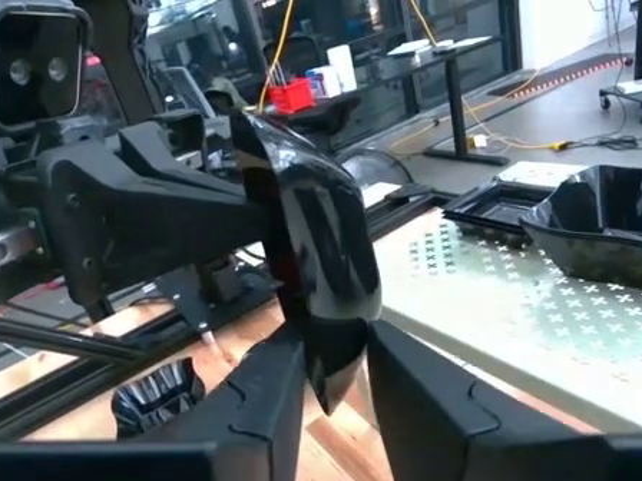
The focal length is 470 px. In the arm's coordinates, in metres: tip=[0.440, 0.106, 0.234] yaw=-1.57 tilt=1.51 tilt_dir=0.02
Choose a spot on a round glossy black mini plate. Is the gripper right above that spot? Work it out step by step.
Round glossy black mini plate: pixel (310, 244)
Going straight down, the gripper lands at: (341, 335)
Offset right in the image ~ 0.001 m
Offset up in the image ~ 0.000 m
Image right, in the arm's axes = (cos(yaw), sin(yaw)) = (cos(-1.57), sin(-1.57)) = (0.001, -1.000)
Image up, in the arm's axes = (-sin(yaw), cos(yaw)) = (1.000, 0.001)
Move = offset right * image right + offset up * image up = 0.001 * (0.001, -1.000) + 0.000 * (1.000, 0.001) = (0.000, -0.001) m
New position = tip + move = (0.440, 0.106) + (0.000, -0.001) = (0.440, 0.105) m
Distance to move = sqrt(0.000**2 + (-0.001)**2) = 0.001 m
Lined up (within 0.02 m)? 0.001 < 0.02, so yes
